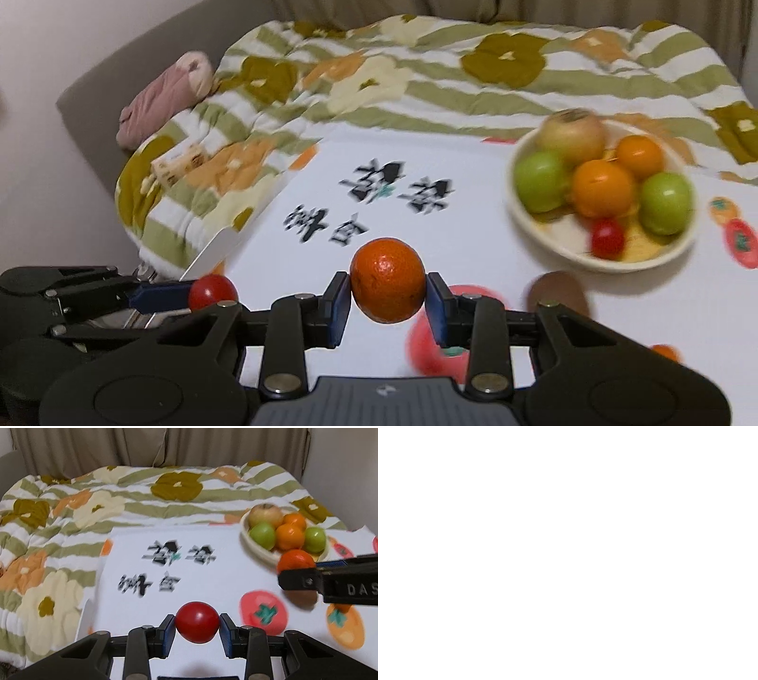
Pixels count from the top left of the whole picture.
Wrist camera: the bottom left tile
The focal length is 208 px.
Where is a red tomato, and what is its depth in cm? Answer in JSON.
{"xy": [197, 622], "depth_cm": 13.3}
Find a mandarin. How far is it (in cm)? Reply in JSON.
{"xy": [296, 560], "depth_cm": 17.2}
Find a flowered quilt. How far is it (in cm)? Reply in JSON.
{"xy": [61, 524], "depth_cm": 76.2}
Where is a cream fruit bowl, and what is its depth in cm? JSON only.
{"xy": [252, 543], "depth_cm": 35.6}
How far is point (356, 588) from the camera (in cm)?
8.6
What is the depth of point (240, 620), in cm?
28.5
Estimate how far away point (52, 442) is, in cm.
95.9
